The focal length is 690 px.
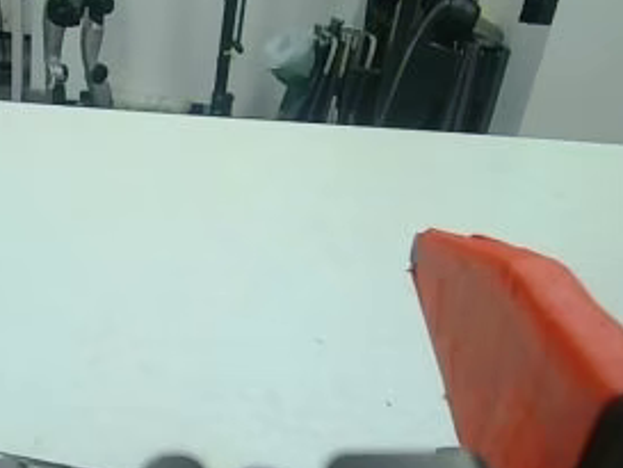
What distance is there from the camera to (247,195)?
453 mm

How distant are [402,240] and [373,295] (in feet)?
0.29

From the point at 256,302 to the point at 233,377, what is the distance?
6.5cm

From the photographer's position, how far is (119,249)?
33.3 centimetres

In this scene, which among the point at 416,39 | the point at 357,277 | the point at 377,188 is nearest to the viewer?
the point at 357,277

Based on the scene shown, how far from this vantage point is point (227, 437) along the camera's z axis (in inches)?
8.29

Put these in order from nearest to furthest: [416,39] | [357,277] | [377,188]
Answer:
[357,277], [377,188], [416,39]

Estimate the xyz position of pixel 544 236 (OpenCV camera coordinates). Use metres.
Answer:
(0.142, 0.003, 0.468)

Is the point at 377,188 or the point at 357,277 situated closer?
the point at 357,277

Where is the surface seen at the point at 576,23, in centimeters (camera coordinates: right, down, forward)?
(98.4, -78.7, 296.5)

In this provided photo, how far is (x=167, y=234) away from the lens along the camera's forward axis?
0.36 meters

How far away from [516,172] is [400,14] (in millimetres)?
1383

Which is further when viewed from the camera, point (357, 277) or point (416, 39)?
point (416, 39)

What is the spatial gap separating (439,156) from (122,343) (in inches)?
17.47

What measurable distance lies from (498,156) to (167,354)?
494 millimetres

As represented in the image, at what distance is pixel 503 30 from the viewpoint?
2403 mm

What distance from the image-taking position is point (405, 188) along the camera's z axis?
0.53 m

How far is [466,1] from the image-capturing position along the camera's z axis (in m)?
1.86

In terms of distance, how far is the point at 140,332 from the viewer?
0.857 feet

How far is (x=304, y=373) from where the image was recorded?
25.6cm

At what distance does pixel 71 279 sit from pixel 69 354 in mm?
63

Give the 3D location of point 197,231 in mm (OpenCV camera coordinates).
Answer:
(-62, -2, 374)
